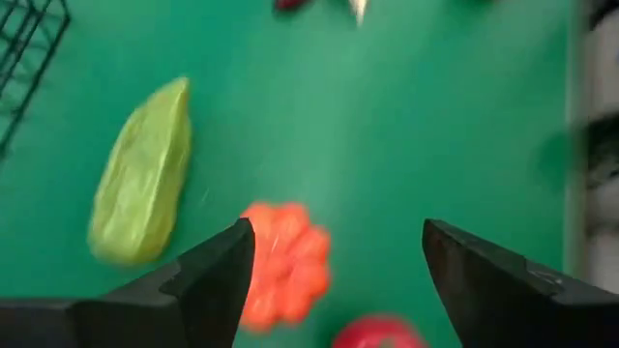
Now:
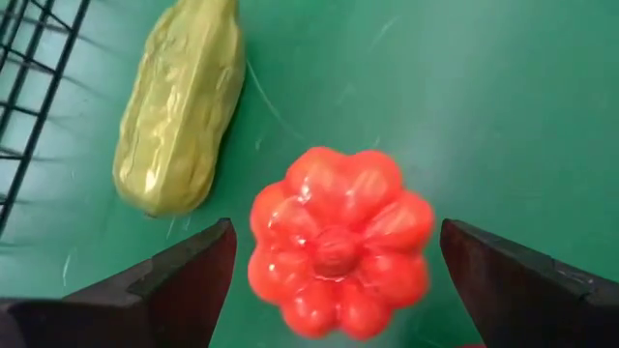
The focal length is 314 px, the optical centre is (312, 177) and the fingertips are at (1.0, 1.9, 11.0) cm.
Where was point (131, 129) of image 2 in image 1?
[110, 199]
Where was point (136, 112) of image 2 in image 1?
[115, 188]
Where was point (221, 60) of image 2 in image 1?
[180, 145]
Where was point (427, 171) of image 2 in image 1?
[327, 218]
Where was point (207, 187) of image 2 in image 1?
[169, 238]
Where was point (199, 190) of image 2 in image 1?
[165, 240]
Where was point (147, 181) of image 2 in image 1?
[128, 236]
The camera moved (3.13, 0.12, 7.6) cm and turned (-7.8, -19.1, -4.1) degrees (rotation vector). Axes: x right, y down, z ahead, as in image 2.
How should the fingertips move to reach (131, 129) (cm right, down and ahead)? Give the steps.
Same point in image 1: (110, 199)
Lens distortion: small
With the camera's turn undone = (110, 199) rotated by (7.8, 19.1, 4.1) degrees = (236, 147)
Shift in x = 236 - 131 = 105 px
Pixels from centre = 236 - 312 = -76 px
Depth = (focal length × move right - pixels from centre × move ahead) / shift = (314 × 3.13 - (-76) × 7.6) / 105 = (982.82 - (-577.6)) / 105 = 1560.42 / 105 = 14.9 cm
Right of the camera = (x - centre x) × depth / focal length = (131 - 312) × 14.9 / 314 = -8.6 cm
Down from the camera = (y - centre y) × depth / focal length = (129 - 177) × 14.9 / 314 = -2.3 cm
Offset = (right, down, depth) - fingertips = (-8.6, -2.3, 14.9) - (1.0, 1.9, 11.0) = (-9.6, -4.2, 3.9) cm
If I closed now, would that point be between the fingertips? no
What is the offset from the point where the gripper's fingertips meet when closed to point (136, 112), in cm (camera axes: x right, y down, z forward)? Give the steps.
Same point in image 1: (115, 188)
Lens distortion: small
With the camera's turn undone = (115, 188) rotated by (7.8, 19.1, 4.1) degrees = (240, 137)
Shift in x = 240 - 136 = 104 px
Pixels from centre = 240 - 312 = -72 px
Depth = (focal length × move right - pixels from centre × move ahead) / shift = (314 × 3.13 - (-72) × 7.6) / 104 = (982.82 - (-547.2)) / 104 = 1530.02 / 104 = 14.7 cm
Right of the camera = (x - centre x) × depth / focal length = (136 - 312) × 14.7 / 314 = -8.2 cm
Down from the camera = (y - centre y) × depth / focal length = (112 - 177) × 14.7 / 314 = -3.0 cm
Offset = (right, down, depth) - fingertips = (-8.2, -3.0, 14.7) - (1.0, 1.9, 11.0) = (-9.2, -4.9, 3.7) cm
If I closed now, would that point be between the fingertips? no
